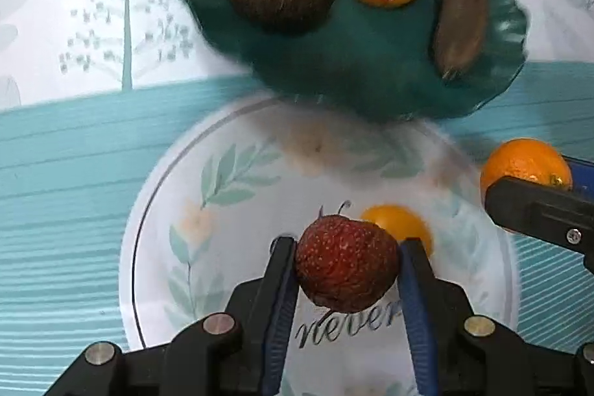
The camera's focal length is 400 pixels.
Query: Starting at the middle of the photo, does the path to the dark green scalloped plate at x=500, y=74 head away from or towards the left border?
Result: away from
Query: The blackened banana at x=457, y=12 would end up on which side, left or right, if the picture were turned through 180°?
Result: left
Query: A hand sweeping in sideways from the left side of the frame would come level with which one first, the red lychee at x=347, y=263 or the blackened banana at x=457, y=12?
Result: the red lychee
